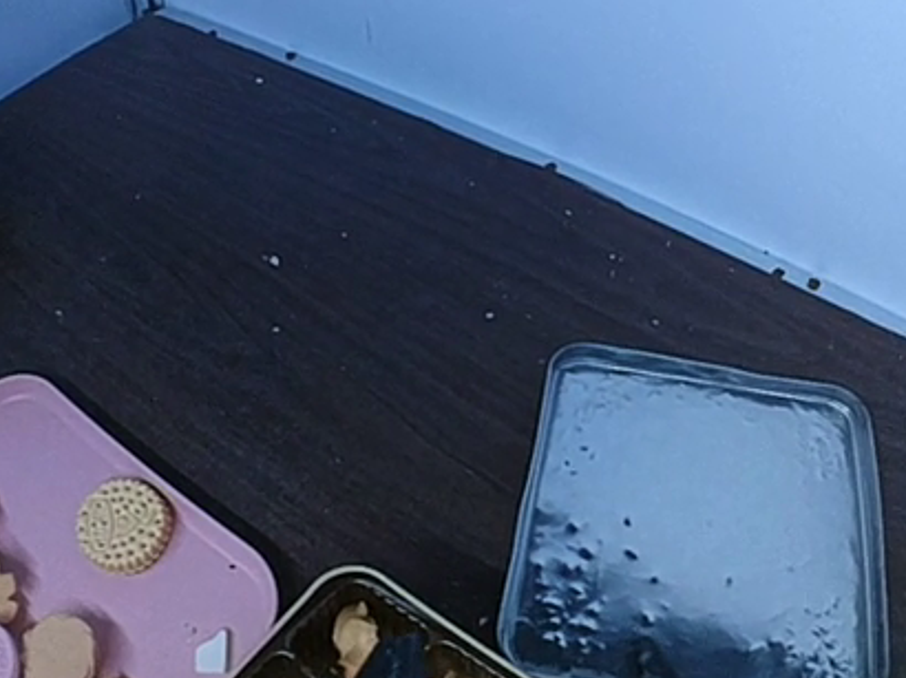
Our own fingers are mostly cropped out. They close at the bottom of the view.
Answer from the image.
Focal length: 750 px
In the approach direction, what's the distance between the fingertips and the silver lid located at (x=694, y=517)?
around 207 mm
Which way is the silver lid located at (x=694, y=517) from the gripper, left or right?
right
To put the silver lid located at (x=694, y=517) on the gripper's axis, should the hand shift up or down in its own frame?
down
